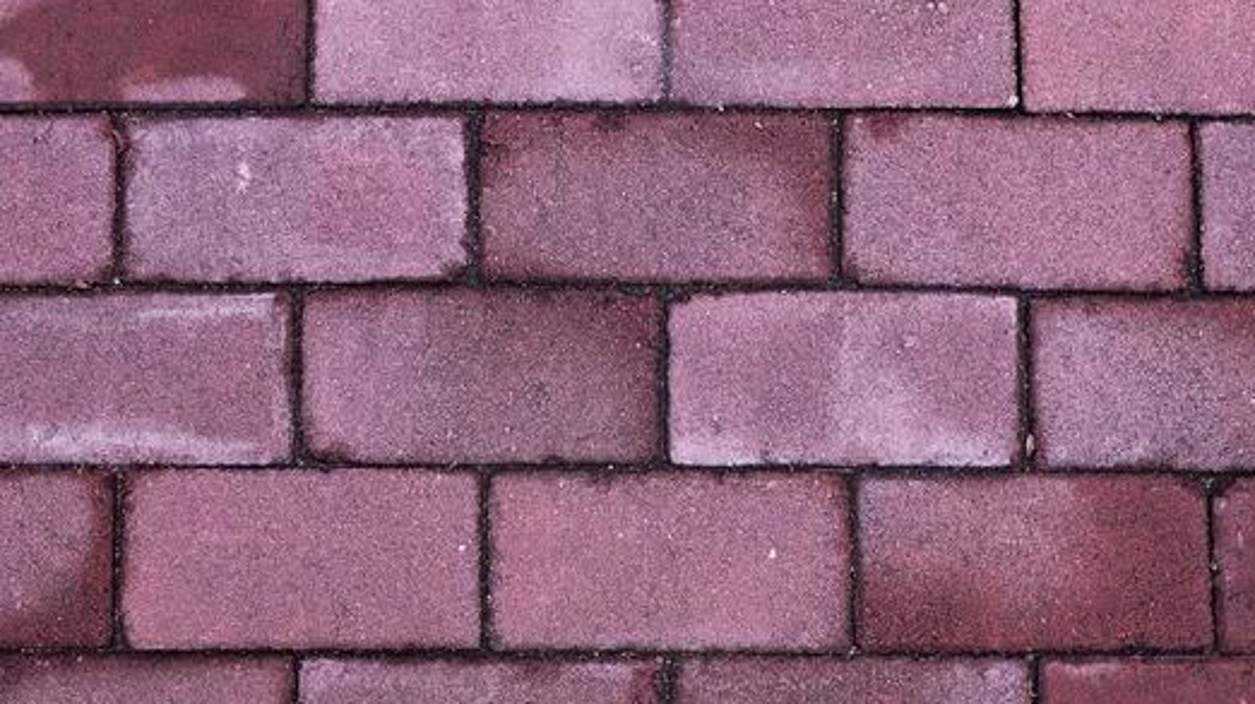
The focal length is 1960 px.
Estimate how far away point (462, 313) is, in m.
1.104
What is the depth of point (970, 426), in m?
1.104
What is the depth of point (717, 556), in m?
1.096
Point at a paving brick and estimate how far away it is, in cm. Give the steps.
Location: (669, 561)
Edges: (494, 558), (847, 563)
Apparent span = √((847 − 494)² + (563 − 558)²) = 353 px
Actual span ≈ 19.7 cm
Depth = focal length × actual span ÷ apparent span = 1960 × 19.7 ÷ 353 = 109.4 cm
